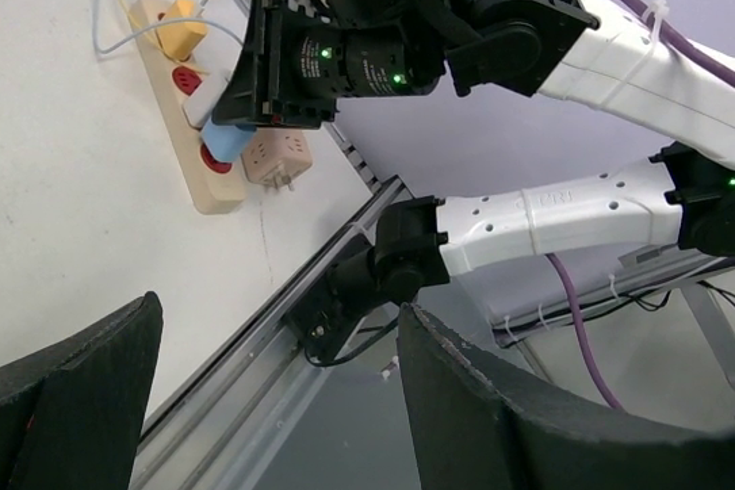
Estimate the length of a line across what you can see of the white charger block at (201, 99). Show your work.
True size ~ 5.9 cm
Opposite edges: (189, 122), (218, 70)
Size in the image = sqrt((218 - 189)**2 + (122 - 70)**2) = 60 px
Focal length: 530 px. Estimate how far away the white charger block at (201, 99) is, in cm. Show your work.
Distance = focal length * true size / size in the image = 530 * 5.9 / 60 = 52.1 cm
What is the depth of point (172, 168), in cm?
52.3
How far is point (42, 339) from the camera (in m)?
0.372
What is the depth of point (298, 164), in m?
0.582
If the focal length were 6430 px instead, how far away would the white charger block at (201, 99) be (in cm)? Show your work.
Distance = focal length * true size / size in the image = 6430 * 5.9 / 60 = 632.3 cm
